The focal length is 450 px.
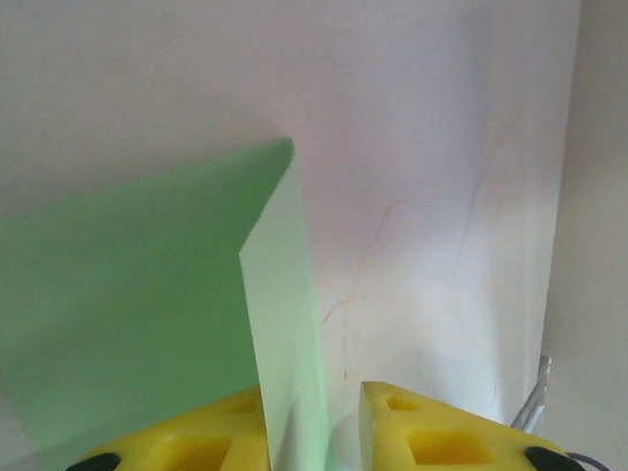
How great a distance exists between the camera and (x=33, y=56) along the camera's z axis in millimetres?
88

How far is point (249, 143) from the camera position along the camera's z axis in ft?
0.447

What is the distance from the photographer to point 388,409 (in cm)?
7.6

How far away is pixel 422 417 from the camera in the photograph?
0.073 m

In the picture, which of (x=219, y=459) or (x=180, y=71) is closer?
(x=219, y=459)

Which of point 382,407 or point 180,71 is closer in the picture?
point 382,407

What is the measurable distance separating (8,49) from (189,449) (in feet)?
0.266

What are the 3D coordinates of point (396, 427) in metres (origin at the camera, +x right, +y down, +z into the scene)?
(0.013, 0.030, 0.070)

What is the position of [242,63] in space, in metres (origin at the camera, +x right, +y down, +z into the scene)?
(-0.021, -0.050, 0.130)

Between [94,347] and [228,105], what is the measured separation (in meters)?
0.073

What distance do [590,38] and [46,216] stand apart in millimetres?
634

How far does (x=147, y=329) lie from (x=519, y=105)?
335mm

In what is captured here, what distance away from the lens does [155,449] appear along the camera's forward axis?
66 mm

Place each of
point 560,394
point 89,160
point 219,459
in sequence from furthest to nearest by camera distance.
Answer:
point 560,394 → point 89,160 → point 219,459

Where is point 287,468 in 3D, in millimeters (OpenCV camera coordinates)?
(-5, 42, 81)

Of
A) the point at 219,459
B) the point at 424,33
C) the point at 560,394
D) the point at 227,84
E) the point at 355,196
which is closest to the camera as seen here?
the point at 219,459

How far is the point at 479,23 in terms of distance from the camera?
0.868 feet

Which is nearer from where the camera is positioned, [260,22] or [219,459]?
[219,459]

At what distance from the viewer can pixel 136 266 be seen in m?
0.112

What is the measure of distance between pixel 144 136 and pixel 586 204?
611 millimetres

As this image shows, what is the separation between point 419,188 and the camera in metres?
0.232

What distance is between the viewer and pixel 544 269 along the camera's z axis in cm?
51.3

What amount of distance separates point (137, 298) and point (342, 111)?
102 mm
